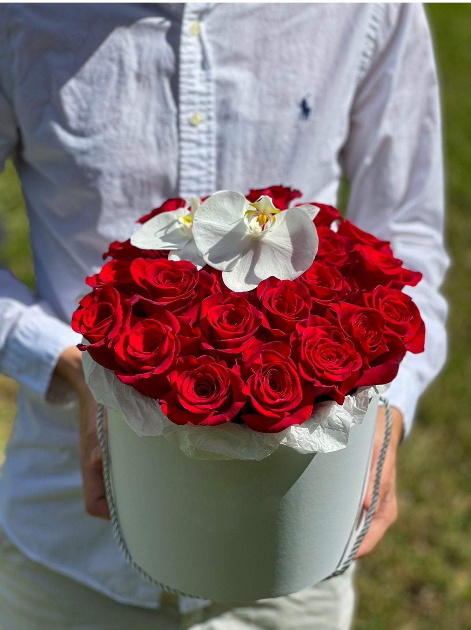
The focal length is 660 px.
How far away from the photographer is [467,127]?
161 inches

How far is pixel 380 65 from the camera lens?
1.06 meters

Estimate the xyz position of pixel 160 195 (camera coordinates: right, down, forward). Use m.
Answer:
(-0.11, -0.18, 0.99)

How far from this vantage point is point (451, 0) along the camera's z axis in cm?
131

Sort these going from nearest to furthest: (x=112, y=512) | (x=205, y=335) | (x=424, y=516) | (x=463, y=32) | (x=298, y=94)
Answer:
(x=205, y=335) < (x=112, y=512) < (x=298, y=94) < (x=424, y=516) < (x=463, y=32)

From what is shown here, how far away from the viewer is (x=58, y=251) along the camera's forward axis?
1.04 meters

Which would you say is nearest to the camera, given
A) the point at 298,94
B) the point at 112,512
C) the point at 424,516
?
the point at 112,512

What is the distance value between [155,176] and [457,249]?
8.20ft

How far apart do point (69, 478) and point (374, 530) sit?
1.68 feet

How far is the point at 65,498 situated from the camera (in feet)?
3.67

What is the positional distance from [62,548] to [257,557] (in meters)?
0.52

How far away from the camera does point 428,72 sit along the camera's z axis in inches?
42.3

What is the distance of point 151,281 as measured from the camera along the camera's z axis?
63 cm

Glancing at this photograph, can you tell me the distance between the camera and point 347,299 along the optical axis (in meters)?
0.66

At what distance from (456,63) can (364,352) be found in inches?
196

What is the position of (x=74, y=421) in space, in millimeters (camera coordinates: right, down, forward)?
(-266, 176, 1090)

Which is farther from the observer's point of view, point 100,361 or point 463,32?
point 463,32

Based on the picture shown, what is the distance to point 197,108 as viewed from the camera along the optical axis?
0.94m

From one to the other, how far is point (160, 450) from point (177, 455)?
19mm

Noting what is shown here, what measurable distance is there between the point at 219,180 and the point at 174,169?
2.9 inches

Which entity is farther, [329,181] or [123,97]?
[329,181]

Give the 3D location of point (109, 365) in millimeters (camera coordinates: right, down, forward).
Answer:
(-118, 47, 621)
